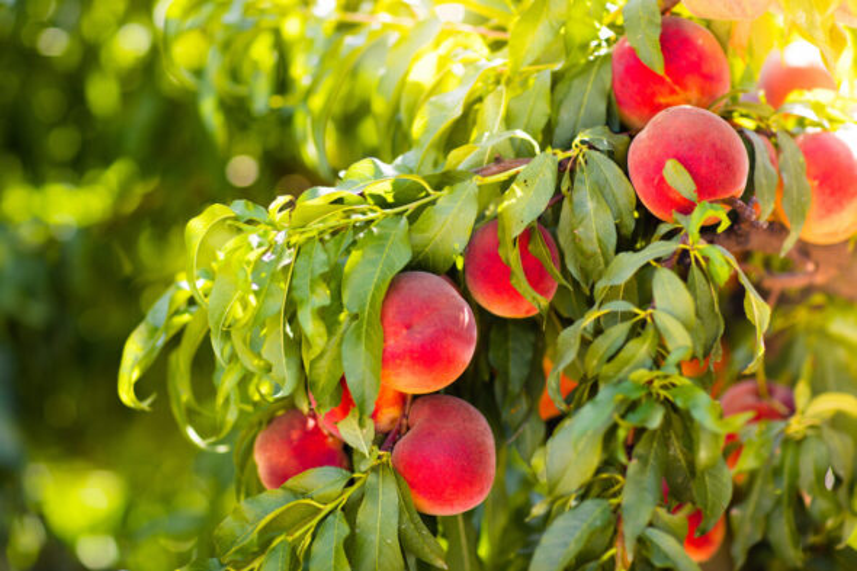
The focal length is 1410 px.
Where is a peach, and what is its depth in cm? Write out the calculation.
Pixel: (424, 333)
Edge pixels: (421, 393), (427, 273)
Apparent size = √((427 − 421)² + (393 − 273)²) = 120 px
Real size ≈ 7.2 cm
Depth = focal length × real size / apparent size = 1410 × 7.2 / 120 = 84.6 cm
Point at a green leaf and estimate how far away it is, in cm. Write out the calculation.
Pixel: (368, 302)
Edge pixels: (358, 407), (385, 218)
Apparent size = √((385 − 358)² + (407 − 218)²) = 191 px
Real size ≈ 11.1 cm
Depth = focal length × real size / apparent size = 1410 × 11.1 / 191 = 81.9 cm
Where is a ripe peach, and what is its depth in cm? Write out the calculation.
Pixel: (693, 154)
Edge pixels: (629, 172), (744, 148)
Apparent size = √((744 − 629)² + (172 − 148)²) = 117 px
Real size ≈ 7.2 cm
Depth = focal length × real size / apparent size = 1410 × 7.2 / 117 = 86.8 cm
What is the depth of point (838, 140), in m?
0.999
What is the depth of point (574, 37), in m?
0.922
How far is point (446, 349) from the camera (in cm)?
85.7
